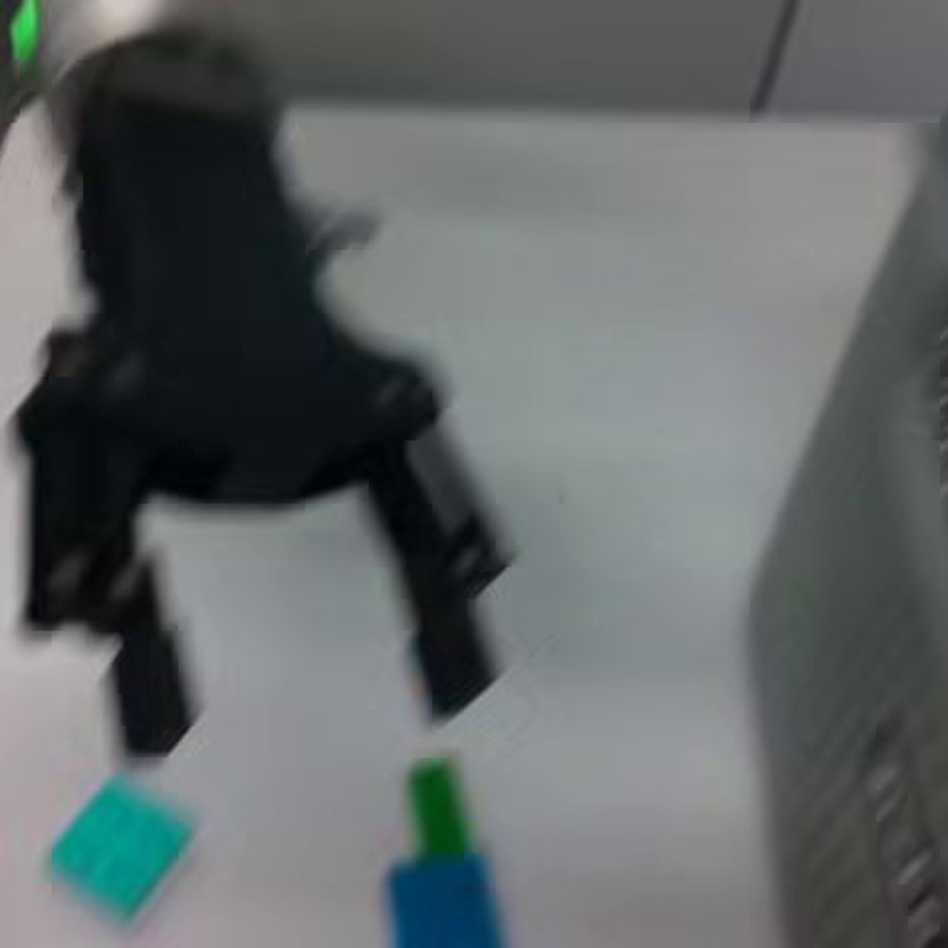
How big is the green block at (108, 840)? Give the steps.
True span ≈ 3.1 cm
Edges: (78, 818), (162, 878)
Apparent span = √((162 - 78)² + (878 - 818)²) = 103 px
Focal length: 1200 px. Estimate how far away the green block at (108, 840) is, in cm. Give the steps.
Depth = focal length × true span / apparent span = 1200 × 3.1 / 103 = 36.1 cm
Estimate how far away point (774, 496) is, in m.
0.466
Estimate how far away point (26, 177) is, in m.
0.567
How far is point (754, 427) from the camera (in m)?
0.489
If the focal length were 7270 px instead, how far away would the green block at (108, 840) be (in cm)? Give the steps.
Depth = focal length × true span / apparent span = 7270 × 3.1 / 103 = 218.8 cm
